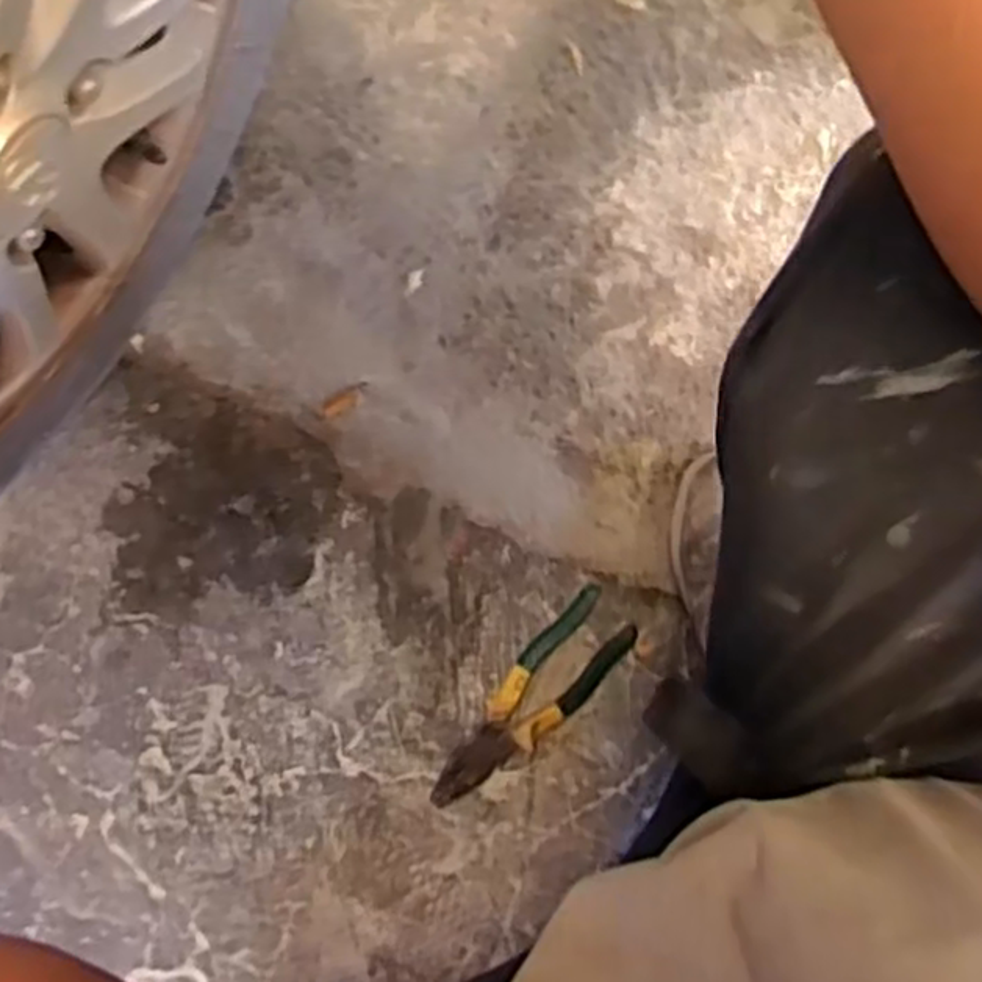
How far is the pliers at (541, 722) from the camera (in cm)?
78.4
